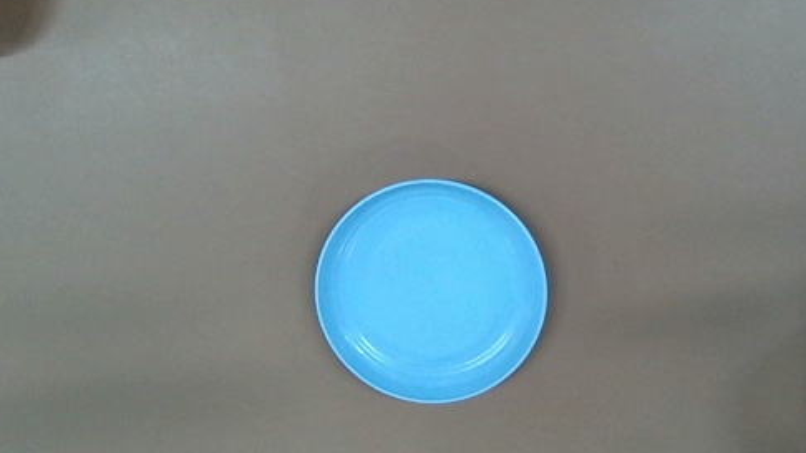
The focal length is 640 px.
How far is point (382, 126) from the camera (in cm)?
54.5
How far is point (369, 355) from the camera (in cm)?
57.3
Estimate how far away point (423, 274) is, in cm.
56.3
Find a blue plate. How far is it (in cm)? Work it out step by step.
Pixel: (430, 291)
Edges: (314, 292), (548, 292)
Apparent size = 548 - 314 = 234 px
Physical size: about 20.2 cm
Distance from the camera = focal length * physical size / apparent size = 640 * 20.2 / 234 = 55.2 cm
